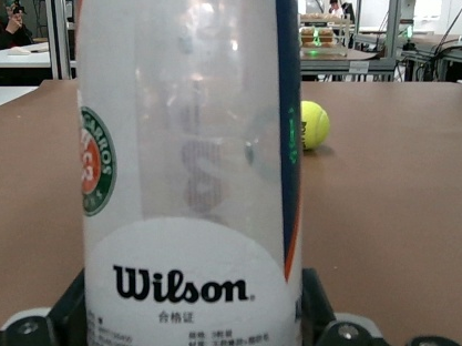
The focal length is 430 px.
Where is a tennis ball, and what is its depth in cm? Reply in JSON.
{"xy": [316, 121], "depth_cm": 58.1}
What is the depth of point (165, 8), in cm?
10.5
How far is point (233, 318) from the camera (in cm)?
10.9
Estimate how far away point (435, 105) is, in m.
0.899
